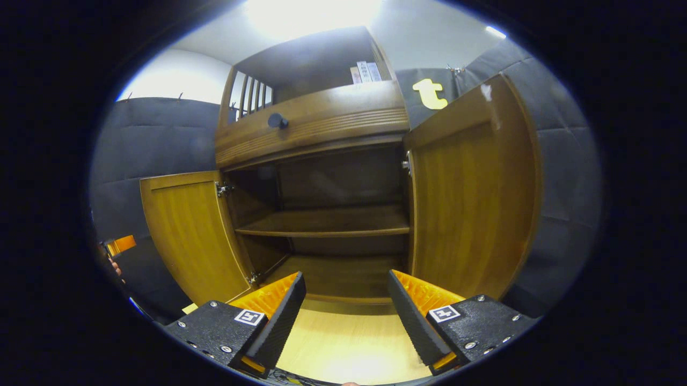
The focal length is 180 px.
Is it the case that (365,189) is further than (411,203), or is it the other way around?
(365,189)

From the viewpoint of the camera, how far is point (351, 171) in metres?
0.659

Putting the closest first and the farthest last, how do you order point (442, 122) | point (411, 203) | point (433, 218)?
point (442, 122)
point (433, 218)
point (411, 203)

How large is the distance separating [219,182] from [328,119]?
1.226 ft

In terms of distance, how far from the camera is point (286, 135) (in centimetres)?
34.5

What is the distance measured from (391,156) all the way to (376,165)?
74 millimetres

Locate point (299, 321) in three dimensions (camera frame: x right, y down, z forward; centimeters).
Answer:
(-15.4, 48.4, 42.5)

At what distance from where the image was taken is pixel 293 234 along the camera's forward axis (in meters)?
0.406

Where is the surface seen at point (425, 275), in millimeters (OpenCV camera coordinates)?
(150, 166, 262)

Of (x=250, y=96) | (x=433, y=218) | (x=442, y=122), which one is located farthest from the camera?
(x=250, y=96)

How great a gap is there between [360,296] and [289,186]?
0.544 m

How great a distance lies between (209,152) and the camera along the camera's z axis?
1.015 meters

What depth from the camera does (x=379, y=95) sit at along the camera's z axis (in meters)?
0.288

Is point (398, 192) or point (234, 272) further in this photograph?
point (398, 192)

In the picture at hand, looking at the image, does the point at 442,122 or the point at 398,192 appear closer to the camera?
the point at 442,122

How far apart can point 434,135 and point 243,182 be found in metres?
0.566

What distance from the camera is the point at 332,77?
0.596 m

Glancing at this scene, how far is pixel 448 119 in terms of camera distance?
13.9 centimetres

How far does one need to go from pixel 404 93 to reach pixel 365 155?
63.8cm

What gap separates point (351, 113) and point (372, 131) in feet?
0.206

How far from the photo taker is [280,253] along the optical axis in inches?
26.30

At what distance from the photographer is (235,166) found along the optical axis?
395 millimetres

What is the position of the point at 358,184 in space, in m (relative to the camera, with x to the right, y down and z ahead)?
(0.053, -0.058, 0.665)
